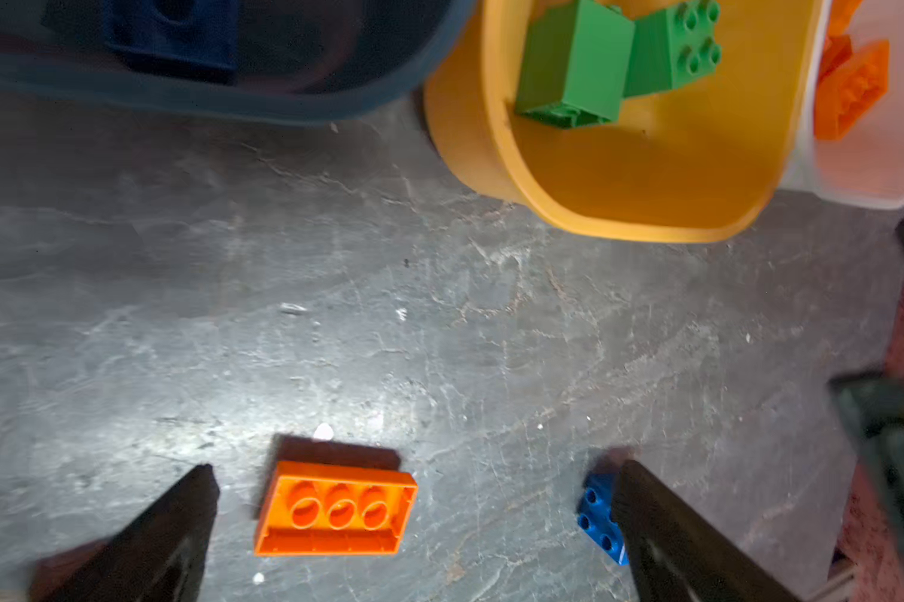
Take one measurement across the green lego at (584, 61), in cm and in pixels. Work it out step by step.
Physical size ≈ 4.4 cm
Edge pixels: (524, 50), (626, 70)
Apparent size = √((626 − 524)² + (70 − 50)²) = 104 px
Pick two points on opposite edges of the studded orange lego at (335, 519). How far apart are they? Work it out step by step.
Physical size ≈ 3.6 cm
Edge pixels: (332, 554), (340, 466)
Apparent size = √((340 − 332)² + (554 − 466)²) = 88 px
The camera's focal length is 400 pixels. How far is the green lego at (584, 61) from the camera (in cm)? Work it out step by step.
Depth = focal length × physical size ÷ apparent size = 400 × 4.4 ÷ 104 = 16.9 cm
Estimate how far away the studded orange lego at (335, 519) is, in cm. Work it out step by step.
Depth = focal length × physical size ÷ apparent size = 400 × 3.6 ÷ 88 = 16.4 cm
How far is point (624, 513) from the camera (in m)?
0.090
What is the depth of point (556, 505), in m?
0.248
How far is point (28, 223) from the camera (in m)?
0.126
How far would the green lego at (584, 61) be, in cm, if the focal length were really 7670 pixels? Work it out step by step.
Depth = focal length × physical size ÷ apparent size = 7670 × 4.4 ÷ 104 = 324.5 cm
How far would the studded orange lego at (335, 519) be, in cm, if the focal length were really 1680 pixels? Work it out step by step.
Depth = focal length × physical size ÷ apparent size = 1680 × 3.6 ÷ 88 = 68.7 cm
